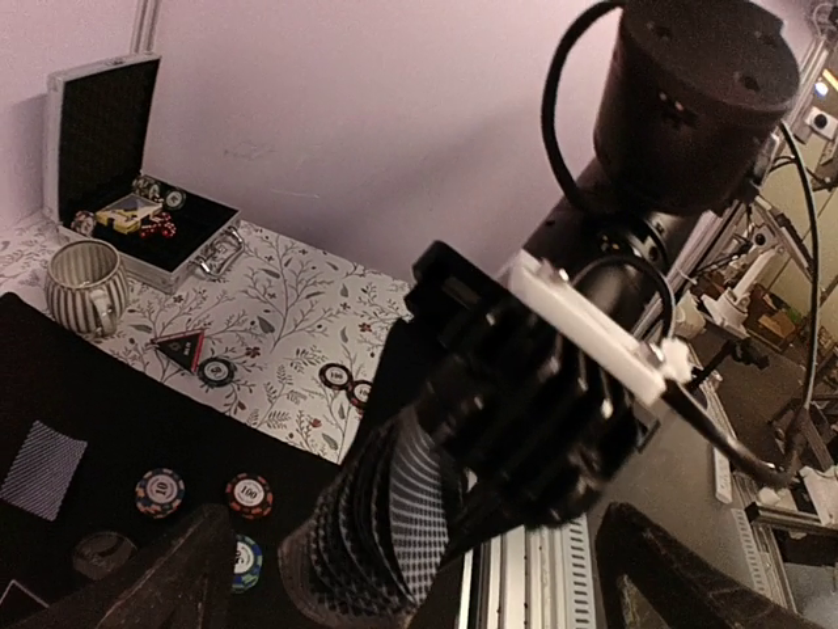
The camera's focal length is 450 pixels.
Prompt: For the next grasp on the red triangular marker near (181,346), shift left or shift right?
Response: Left

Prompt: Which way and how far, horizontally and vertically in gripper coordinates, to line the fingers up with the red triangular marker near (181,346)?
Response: 0.260 metres to the left; 0.143 metres down

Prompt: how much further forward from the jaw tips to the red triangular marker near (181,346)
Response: 0.323 metres

